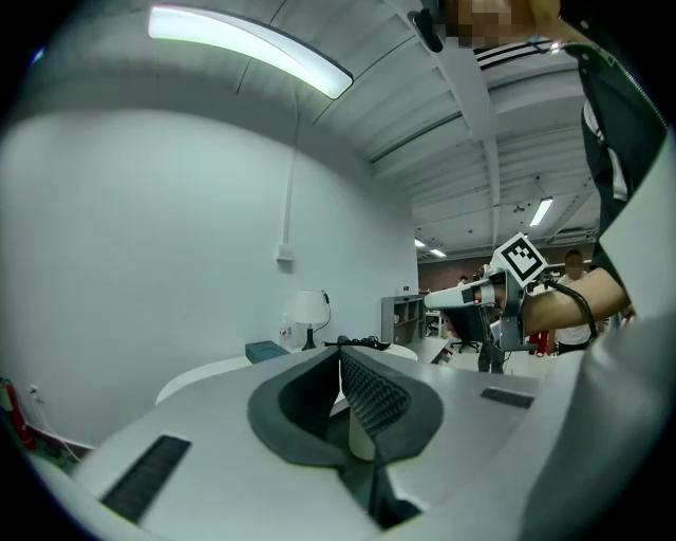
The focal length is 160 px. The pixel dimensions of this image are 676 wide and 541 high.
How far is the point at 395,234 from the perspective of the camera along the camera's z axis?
179.9 cm

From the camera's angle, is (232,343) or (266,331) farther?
(266,331)

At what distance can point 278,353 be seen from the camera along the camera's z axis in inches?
26.19

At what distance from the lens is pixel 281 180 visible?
37.41 inches

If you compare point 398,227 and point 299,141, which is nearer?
point 299,141

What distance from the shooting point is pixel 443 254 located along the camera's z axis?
13.532 ft

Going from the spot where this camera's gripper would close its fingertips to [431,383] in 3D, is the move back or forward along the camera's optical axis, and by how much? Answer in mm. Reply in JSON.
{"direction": "back", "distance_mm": 51}

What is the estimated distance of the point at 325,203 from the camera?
1170mm

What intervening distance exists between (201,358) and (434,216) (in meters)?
3.766

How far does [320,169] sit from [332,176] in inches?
4.75

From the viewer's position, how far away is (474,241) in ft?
12.312

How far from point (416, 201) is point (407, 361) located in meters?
2.932

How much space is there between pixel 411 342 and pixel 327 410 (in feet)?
6.754

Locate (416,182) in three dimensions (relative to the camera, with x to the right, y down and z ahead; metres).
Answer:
(1.145, -1.250, 1.956)

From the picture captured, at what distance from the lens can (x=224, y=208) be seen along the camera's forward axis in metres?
0.729

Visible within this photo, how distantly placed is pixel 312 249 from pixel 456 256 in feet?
16.012

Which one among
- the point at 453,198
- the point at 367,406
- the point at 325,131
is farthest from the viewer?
the point at 453,198

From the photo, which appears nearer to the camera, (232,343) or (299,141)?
(232,343)

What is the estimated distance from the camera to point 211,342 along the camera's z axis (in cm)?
63.8

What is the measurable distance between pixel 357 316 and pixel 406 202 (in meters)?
1.808

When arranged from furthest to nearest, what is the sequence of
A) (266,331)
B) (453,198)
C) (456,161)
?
(453,198)
(456,161)
(266,331)

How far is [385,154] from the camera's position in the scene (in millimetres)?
1517

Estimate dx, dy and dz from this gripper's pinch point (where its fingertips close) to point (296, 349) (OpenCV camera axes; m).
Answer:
(-0.242, 0.416, 0.772)

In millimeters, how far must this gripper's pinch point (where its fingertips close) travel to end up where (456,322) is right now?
208

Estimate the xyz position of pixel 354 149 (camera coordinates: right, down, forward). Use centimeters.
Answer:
(20.0, -129.8, 147.1)

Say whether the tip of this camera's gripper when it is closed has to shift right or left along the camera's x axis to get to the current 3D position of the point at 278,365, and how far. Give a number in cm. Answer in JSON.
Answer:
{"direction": "left", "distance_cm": 4.1}

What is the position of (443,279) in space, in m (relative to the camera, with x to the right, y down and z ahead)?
(3.217, 0.271, 4.271)
